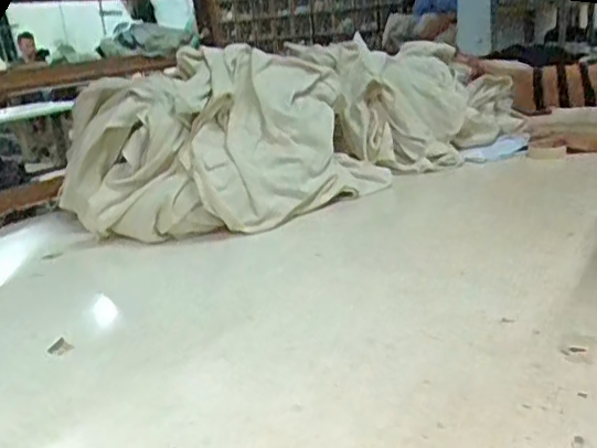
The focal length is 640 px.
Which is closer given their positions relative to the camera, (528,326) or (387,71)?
(528,326)

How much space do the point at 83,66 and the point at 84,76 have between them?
43 millimetres

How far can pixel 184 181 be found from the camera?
3.590 feet

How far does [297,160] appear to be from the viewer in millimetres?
1220

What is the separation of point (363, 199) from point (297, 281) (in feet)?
1.295

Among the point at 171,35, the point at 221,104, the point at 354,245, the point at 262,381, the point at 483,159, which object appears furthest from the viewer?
the point at 171,35

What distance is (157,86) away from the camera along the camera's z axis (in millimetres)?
1205

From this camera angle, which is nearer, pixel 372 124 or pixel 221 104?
pixel 221 104

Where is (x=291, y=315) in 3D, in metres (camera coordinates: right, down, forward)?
(-0.008, 0.115, 0.801)

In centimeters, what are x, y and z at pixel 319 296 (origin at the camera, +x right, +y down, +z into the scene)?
(2.8, 9.7, 85.1)

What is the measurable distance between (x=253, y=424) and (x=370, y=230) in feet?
1.908

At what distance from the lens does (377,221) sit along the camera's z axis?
3.724ft

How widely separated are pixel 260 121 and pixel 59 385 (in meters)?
0.656

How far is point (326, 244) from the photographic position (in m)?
1.042

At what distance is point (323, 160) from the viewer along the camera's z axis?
1245 mm

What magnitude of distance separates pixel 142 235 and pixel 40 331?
317 millimetres

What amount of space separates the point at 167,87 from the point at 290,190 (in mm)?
309

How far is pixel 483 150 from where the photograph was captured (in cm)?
149.0

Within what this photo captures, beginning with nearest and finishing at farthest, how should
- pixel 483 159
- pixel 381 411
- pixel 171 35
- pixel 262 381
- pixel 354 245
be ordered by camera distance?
1. pixel 381 411
2. pixel 262 381
3. pixel 354 245
4. pixel 483 159
5. pixel 171 35

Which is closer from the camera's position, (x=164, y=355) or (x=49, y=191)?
(x=164, y=355)

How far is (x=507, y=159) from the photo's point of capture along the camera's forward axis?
1465 mm

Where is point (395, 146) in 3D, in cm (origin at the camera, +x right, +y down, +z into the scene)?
(22.8, -18.2, 149.1)

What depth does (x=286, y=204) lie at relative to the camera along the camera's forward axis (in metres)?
1.181
